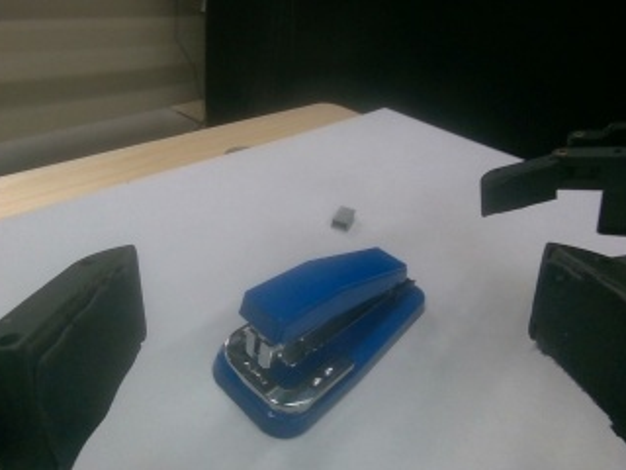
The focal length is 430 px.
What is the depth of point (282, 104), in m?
1.047
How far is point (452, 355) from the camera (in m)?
0.239
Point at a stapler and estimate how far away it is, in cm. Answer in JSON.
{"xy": [329, 314], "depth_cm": 19.2}
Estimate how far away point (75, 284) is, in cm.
6.6
